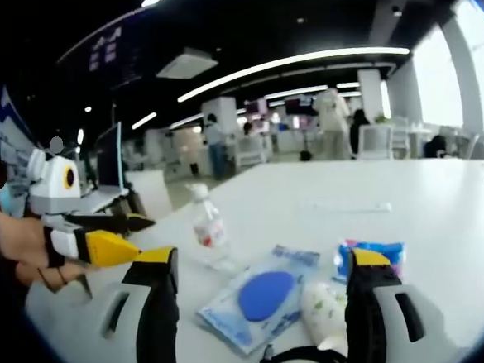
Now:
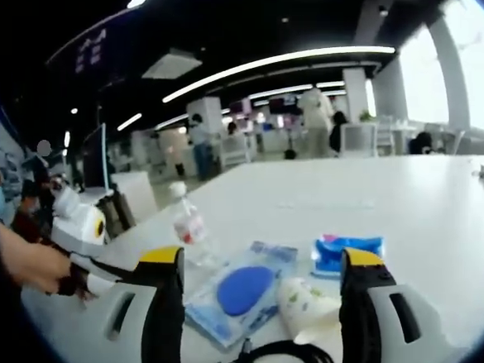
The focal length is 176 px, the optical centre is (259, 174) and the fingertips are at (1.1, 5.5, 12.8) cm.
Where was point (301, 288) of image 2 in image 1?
[326, 295]
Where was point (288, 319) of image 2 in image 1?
[312, 326]
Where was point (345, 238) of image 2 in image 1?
[366, 243]
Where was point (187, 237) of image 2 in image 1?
[207, 240]
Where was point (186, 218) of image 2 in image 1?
[208, 221]
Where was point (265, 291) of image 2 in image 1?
[288, 296]
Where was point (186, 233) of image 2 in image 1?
[207, 236]
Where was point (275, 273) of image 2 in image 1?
[297, 278]
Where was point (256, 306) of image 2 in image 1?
[278, 312]
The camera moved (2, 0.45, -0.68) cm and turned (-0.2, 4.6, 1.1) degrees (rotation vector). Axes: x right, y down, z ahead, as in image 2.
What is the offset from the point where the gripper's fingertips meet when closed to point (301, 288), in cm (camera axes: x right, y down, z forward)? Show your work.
Match in image 1: (326, 295)
Lens distortion: too large to triangulate
Depth by eye ≈ 18.0 cm
Right of the camera ≈ 5.2 cm
Down from the camera ≈ 14.2 cm
From the fingertips = (right, down, depth) - fingertips = (5.2, 14.2, 18.0) - (1.1, 5.5, 12.8) = (4.1, 8.7, 5.2) cm
If I closed now, would that point be between the fingertips? no
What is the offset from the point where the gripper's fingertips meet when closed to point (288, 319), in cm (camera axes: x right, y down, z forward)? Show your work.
Match in image 1: (312, 326)
Lens distortion: too large to triangulate
Depth by eye ≈ 15.0 cm
Right of the camera ≈ 3.3 cm
Down from the camera ≈ 16.9 cm
From the fingertips = (right, down, depth) - fingertips = (3.3, 16.9, 15.0) - (1.1, 5.5, 12.8) = (2.2, 11.4, 2.2) cm
If I closed now, would that point be between the fingertips? no
